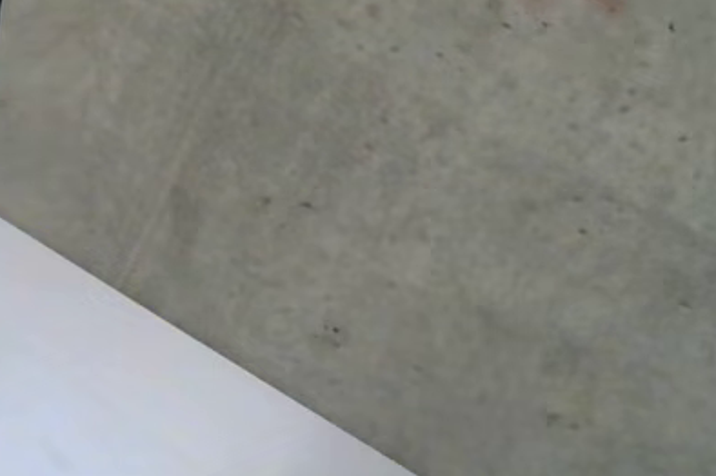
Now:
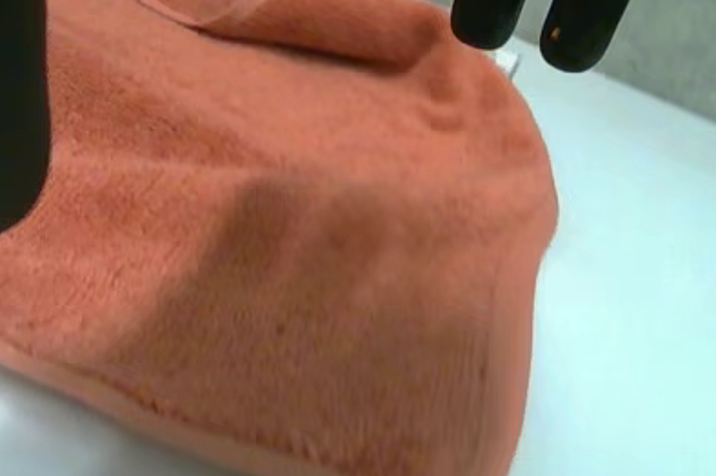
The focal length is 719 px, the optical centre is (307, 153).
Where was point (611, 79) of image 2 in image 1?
out of view
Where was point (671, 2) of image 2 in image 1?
[523, 440]
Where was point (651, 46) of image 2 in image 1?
out of view
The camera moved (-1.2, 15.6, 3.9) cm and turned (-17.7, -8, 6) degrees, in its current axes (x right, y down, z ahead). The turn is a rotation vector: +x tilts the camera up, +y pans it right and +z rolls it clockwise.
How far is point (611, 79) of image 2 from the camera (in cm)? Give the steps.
Same point in image 1: out of view, so can't triangulate
Estimated depth: about 62.8 cm
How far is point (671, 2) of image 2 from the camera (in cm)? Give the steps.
Same point in image 1: (523, 440)
Lens distortion: small
Corrected for the turn = (523, 440) rotated by (17.7, 8, -6) degrees = (637, 184)
Parallax in y = 184 - 2 = 182 px
Pixels from centre = 184 - 153 = 31 px
Depth = (focal length * move down - pixels from centre * move ahead) / parallax = (719 * 15.6 - 31 * 3.9) / 182 = (11216.4 - 120.9) / 182 = 11095.5 / 182 = 61.0 cm
